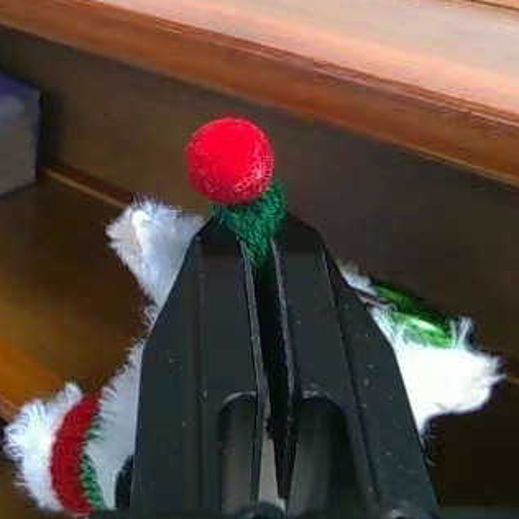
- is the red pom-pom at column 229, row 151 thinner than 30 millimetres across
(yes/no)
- yes
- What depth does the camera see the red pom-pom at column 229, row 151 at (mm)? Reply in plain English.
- Somewhere near 103 millimetres.
